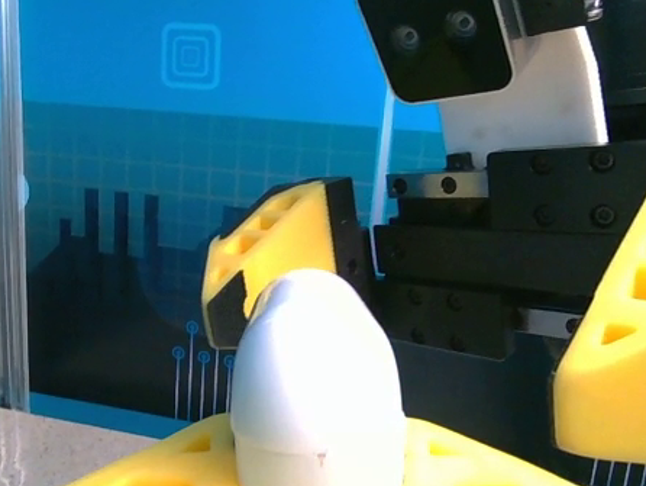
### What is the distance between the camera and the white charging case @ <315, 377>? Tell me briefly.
About 71 mm from the camera.

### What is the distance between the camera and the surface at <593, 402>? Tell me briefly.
About 91 mm from the camera.

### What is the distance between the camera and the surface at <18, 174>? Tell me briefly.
About 739 mm from the camera.

